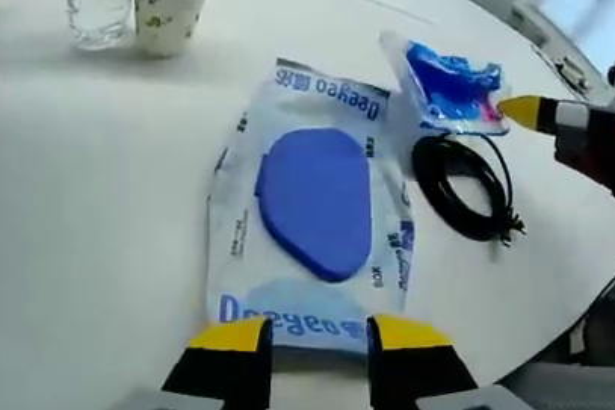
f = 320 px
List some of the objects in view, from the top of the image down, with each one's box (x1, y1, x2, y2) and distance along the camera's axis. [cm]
blue plastic packet: [379, 30, 509, 135], 25.9 cm
blue and white plastic package: [207, 59, 414, 354], 14.7 cm
black coiled cable: [413, 136, 526, 247], 26.1 cm

